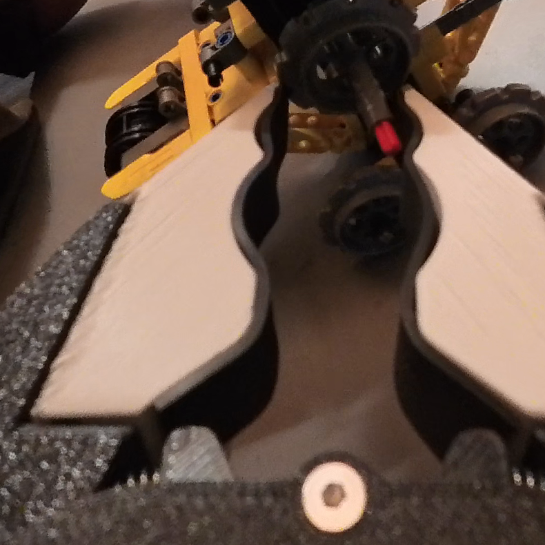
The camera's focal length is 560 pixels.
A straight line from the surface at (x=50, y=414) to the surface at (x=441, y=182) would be 2.6 in long.
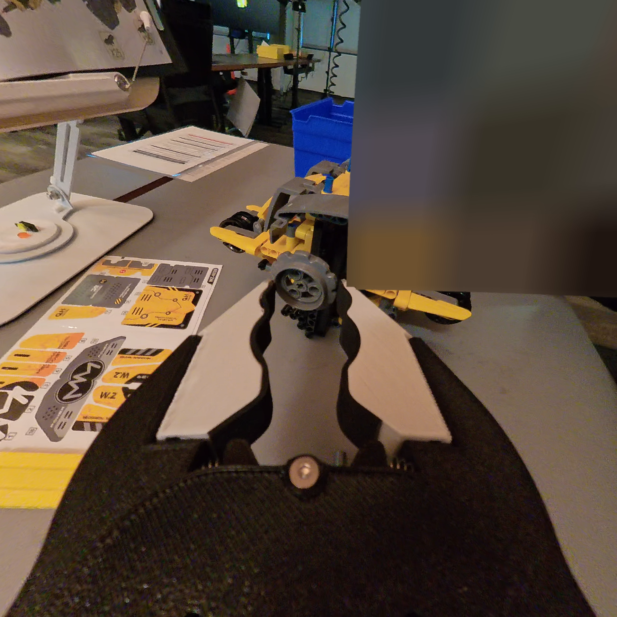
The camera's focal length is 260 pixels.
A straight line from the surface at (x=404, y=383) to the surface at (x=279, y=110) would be 200.6 in long.
